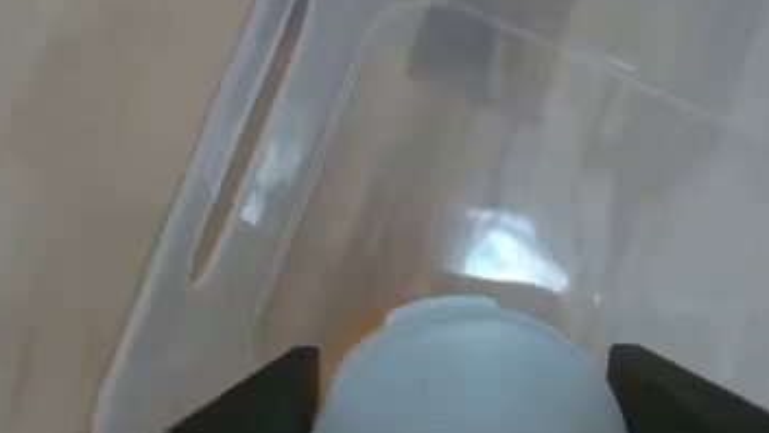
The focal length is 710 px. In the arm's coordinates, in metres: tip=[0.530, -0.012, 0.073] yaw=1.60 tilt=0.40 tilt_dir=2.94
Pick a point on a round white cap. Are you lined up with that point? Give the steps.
Round white cap: pixel (462, 431)
Spot straight below the gripper: (465, 370)
Offset right in the image ≈ -0.004 m
Offset up in the image ≈ -0.006 m
Image right, in the arm's axes = (cos(yaw), sin(yaw)) = (cos(1.60), sin(1.60)) = (-0.029, 1.000)
Image up, in the arm's axes = (-sin(yaw), cos(yaw)) = (-1.000, -0.029)
Move = offset right * image right + offset up * image up = -0.004 * (-0.029, 1.000) + (-0.006) * (-1.000, -0.029) = (0.006, -0.004) m
New position = tip + move = (0.530, -0.012) + (0.006, -0.004) = (0.536, -0.016) m
Distance to move = sqrt(0.006^2 + (-0.004)^2) = 0.007 m
Lined up (within 0.02 m)? 0.007 < 0.02, so yes
